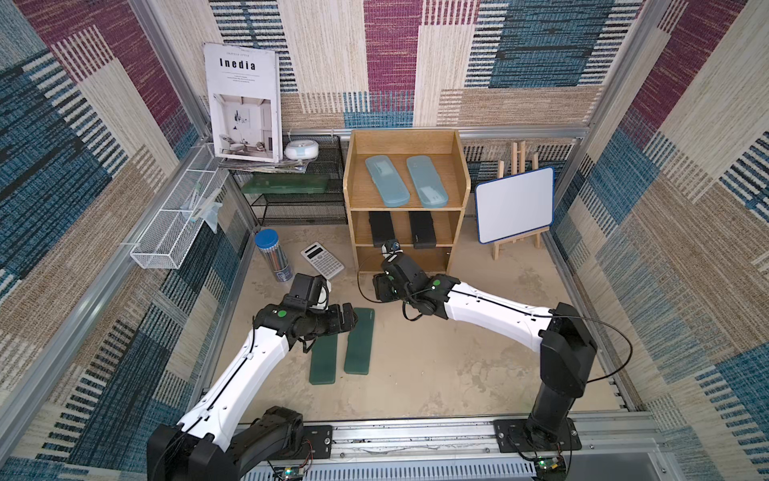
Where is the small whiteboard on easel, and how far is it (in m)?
(507, 207), 1.005 m
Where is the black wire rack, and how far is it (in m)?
(268, 208), 1.183 m
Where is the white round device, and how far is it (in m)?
(298, 149), 0.885 m
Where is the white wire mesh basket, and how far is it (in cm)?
(166, 242), 71.9 cm
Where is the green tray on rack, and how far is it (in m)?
(258, 182), 1.009 m
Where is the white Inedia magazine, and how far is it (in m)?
(245, 82), 0.772 m
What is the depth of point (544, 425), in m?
0.627
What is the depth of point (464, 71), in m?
0.834
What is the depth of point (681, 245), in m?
0.686
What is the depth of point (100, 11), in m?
0.614
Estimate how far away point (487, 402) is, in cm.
81.4
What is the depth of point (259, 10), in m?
0.715
